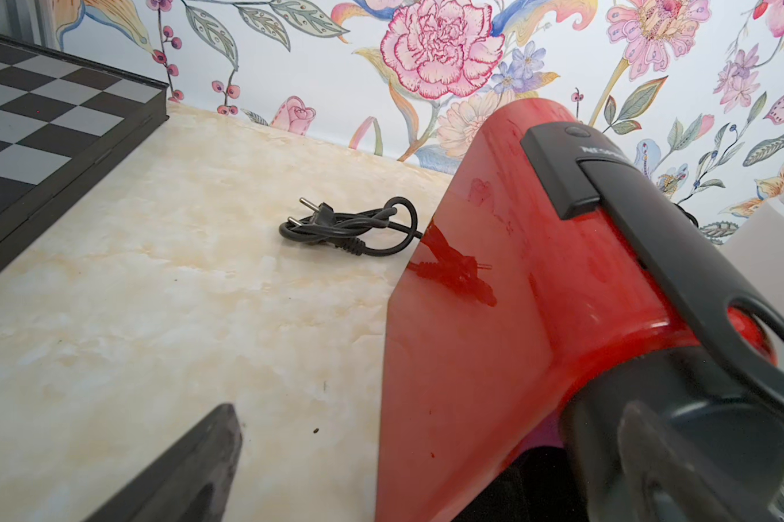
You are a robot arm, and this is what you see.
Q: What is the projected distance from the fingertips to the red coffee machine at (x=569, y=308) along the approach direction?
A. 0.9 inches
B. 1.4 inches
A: B
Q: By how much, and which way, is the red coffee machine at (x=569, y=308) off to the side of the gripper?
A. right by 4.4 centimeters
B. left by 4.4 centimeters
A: A
